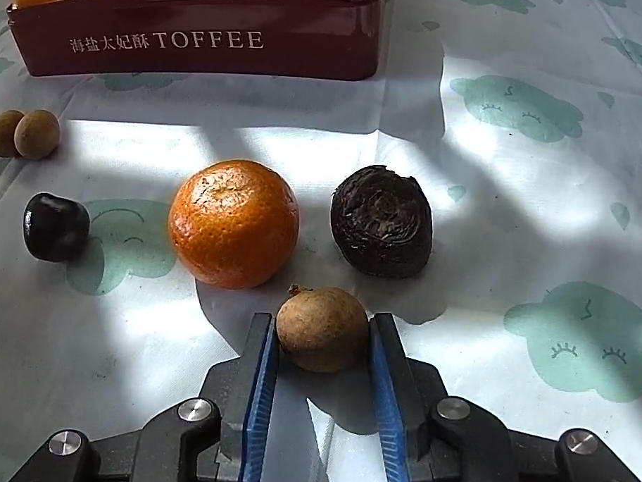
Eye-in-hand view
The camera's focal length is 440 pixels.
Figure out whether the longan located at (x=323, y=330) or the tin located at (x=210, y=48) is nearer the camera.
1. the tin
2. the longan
2
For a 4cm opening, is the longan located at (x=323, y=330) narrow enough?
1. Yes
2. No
1
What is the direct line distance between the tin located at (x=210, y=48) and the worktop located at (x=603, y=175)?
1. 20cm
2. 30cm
1
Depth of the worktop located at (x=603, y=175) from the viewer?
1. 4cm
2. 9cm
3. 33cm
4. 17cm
4
